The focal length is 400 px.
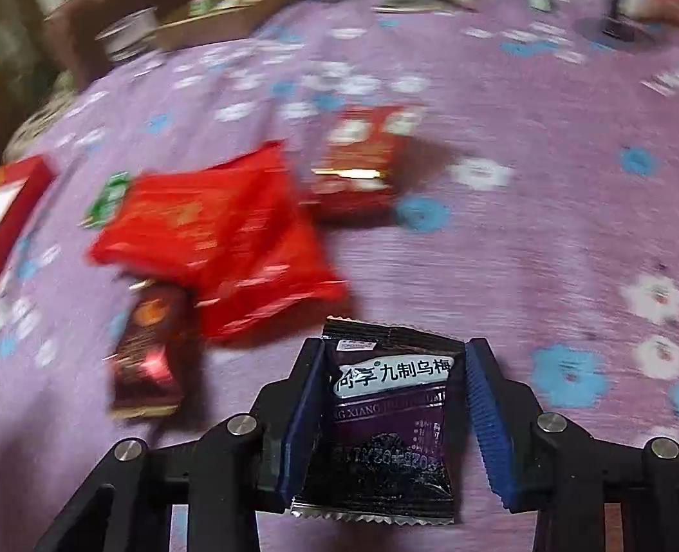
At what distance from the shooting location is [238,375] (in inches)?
5.76

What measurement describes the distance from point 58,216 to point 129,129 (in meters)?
0.10

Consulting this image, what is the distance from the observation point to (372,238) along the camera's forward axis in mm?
168

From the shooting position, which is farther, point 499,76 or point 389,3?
point 389,3

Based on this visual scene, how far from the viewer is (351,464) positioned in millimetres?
103

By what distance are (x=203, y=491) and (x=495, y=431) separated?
6.2cm

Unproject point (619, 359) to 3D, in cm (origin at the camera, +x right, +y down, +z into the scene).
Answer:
(9.5, 3.1, 11.0)

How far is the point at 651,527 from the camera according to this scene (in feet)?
0.14

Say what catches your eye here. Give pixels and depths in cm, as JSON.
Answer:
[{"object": "dark purple plum packet", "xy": [383, 422], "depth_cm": 10.5}]

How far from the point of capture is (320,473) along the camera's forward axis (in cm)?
10.4

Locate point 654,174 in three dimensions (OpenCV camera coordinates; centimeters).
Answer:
(15.6, -4.9, 14.6)

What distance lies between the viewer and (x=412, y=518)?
9.6 centimetres

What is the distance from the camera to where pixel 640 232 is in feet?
0.44

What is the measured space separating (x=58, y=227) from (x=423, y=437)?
0.972 ft

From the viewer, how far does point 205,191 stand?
166mm

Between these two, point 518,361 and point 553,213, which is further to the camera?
point 553,213

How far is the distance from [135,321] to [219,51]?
342mm

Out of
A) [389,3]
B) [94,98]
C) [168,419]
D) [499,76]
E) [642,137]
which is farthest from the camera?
[94,98]
